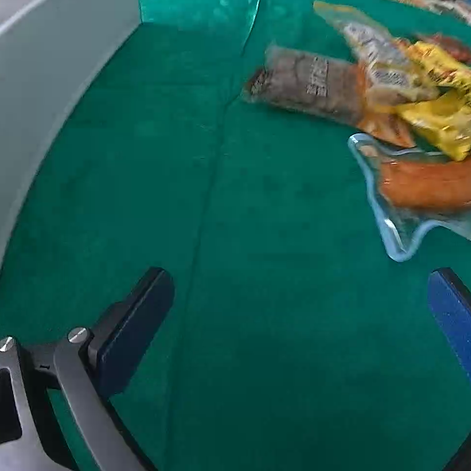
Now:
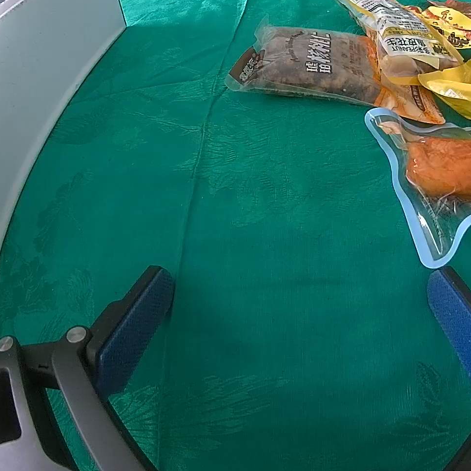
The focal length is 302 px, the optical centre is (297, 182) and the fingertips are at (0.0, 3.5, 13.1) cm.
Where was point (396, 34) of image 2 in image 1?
[383, 68]
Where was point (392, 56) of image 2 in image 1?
[377, 88]
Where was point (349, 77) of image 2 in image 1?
[340, 101]
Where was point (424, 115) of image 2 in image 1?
[398, 139]
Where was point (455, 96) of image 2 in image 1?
[425, 126]
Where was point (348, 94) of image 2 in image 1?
[338, 116]
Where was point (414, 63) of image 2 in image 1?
[394, 95]
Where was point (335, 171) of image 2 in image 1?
[324, 179]
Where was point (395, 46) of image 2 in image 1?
[381, 79]
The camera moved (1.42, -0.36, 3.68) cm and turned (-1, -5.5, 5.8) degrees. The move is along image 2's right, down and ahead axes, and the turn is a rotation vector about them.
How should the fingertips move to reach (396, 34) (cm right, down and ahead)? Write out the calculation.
Match in image 1: (383, 68)
Lens distortion: too large to triangulate
Depth by eye ≈ 17.9 cm
Right of the camera ≈ 6.7 cm
Down from the camera ≈ -10.1 cm
From the fingertips = (right, down, depth) - fingertips = (6.7, -10.1, 17.9) - (0.0, 3.5, 13.1) = (6.7, -13.6, 4.8) cm
If I closed now, would that point be between the fingertips? no
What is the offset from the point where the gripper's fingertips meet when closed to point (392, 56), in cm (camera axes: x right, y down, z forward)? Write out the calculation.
Match in image 1: (377, 88)
Lens distortion: too large to triangulate
Depth by eye ≈ 17.0 cm
Right of the camera ≈ 6.0 cm
Down from the camera ≈ -7.9 cm
From the fingertips = (right, down, depth) - fingertips = (6.0, -7.9, 17.0) - (0.0, 3.5, 13.1) = (6.0, -11.4, 3.9) cm
If I closed now, would that point be between the fingertips? no
